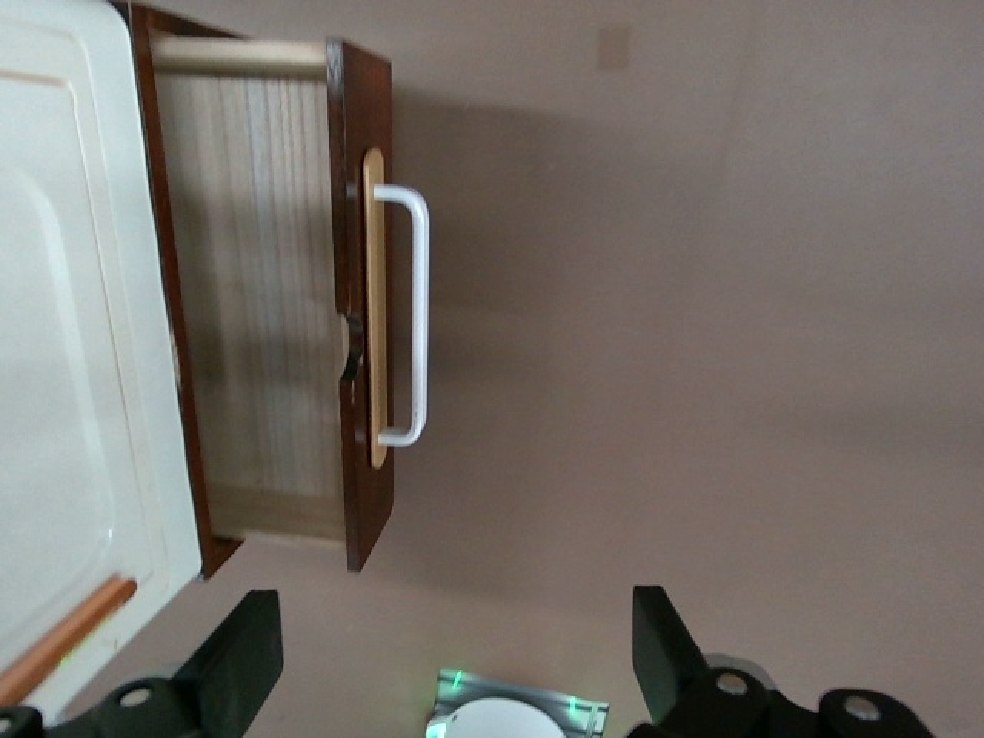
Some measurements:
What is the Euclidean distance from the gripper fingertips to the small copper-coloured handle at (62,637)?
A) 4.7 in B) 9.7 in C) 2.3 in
B)
